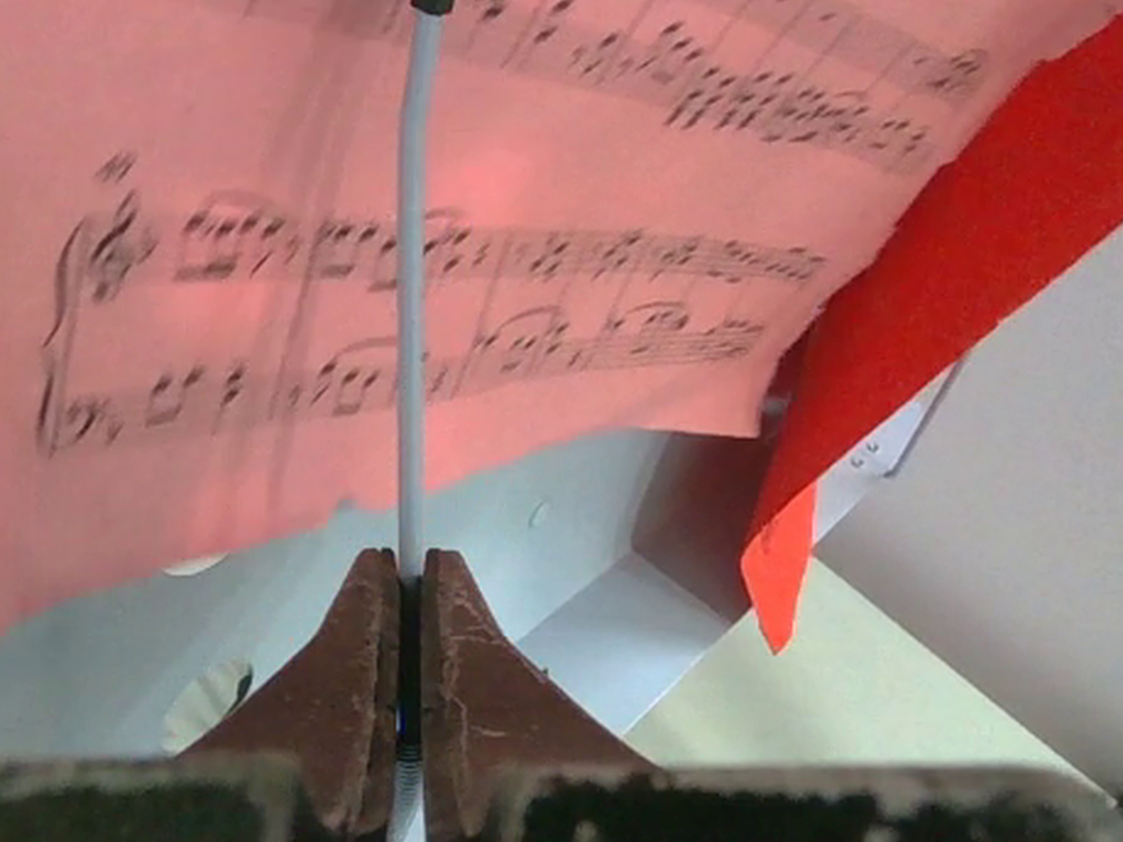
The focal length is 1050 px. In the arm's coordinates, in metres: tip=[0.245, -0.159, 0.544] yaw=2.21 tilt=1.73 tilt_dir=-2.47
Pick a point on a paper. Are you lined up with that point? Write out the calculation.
Paper: pixel (747, 30)
Where the gripper would land if lowered straight down: (420, 569)
Error right in the image ~ 0.041 m
Error up in the image ~ 0.064 m
Image right, in the arm's axes = (cos(yaw), sin(yaw)) = (cos(2.21), sin(2.21)) = (-0.597, 0.803)
Image up, in the arm's axes = (-sin(yaw), cos(yaw)) = (-0.803, -0.597)
Move = error right * image right + error up * image up = 0.041 * (-0.597, 0.803) + 0.064 * (-0.803, -0.597) = (-0.076, -0.005) m
Goal = tip + move = (0.245, -0.159) + (-0.076, -0.005) = (0.169, -0.164) m
Length of the move = sqrt((-0.076)**2 + (-0.005)**2) = 0.076 m
Lined up (within 0.02 m)? 0.076 >= 0.02, so no
